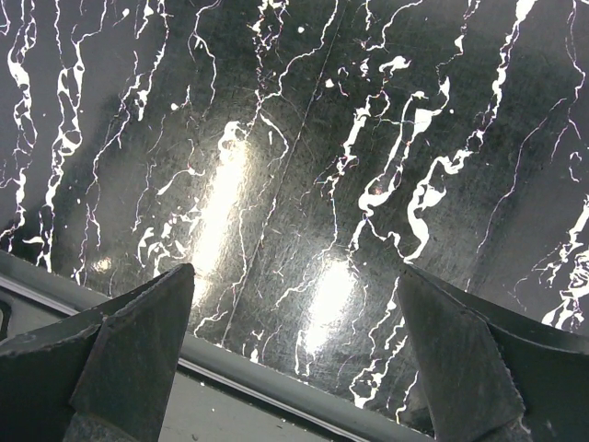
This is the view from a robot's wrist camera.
Estimate how far from the lens the black marbled mat @ (304, 138) is. In inches, please.
=> about 11.9 inches
please estimate depth for the point at (330, 134)
In inches, please.
=> about 11.7 inches
Distance between the point at (330, 134) and the black marbled mat @ (304, 138) please
In inches, please.
=> about 0.9 inches
How far away from the viewer does the point at (343, 240) sit in inches?
=> about 12.2 inches
Is it the point at (400, 18) or the point at (74, 405) that's farther from the camera?
=> the point at (400, 18)
